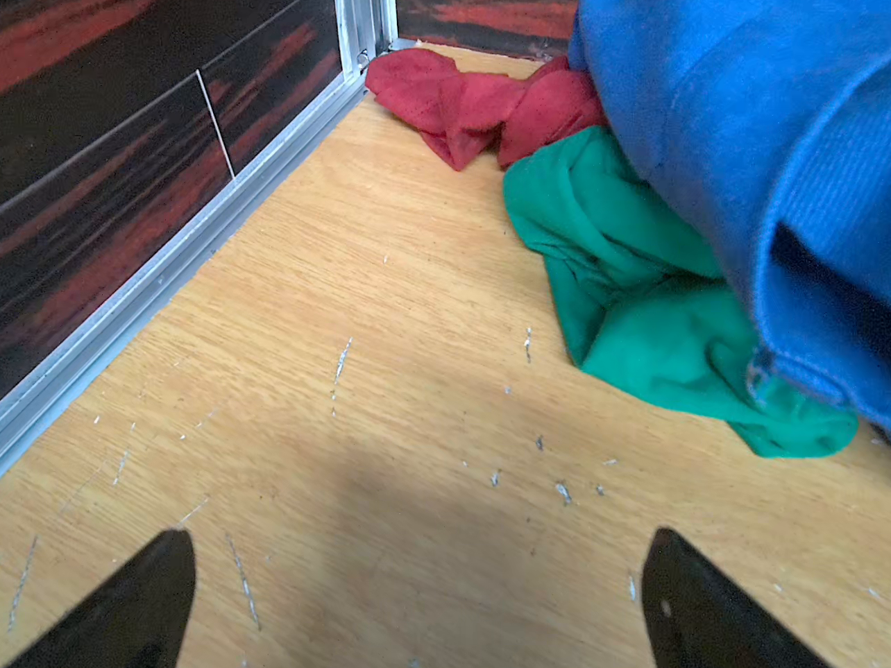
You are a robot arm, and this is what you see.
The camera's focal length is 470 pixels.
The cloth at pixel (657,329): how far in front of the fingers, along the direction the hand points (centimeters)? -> 9.3
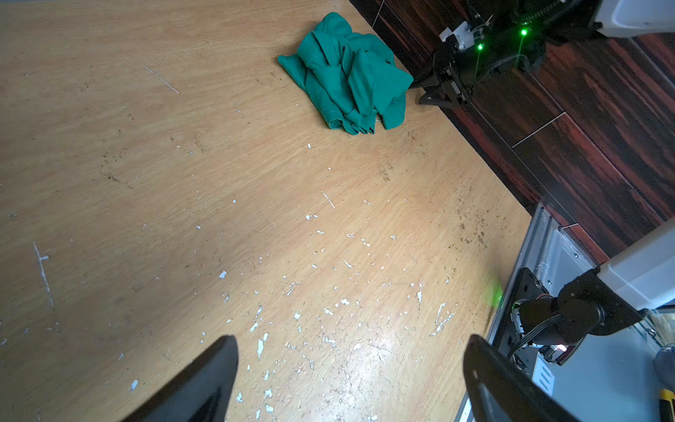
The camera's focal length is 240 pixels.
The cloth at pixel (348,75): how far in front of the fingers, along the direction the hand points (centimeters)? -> 39.9
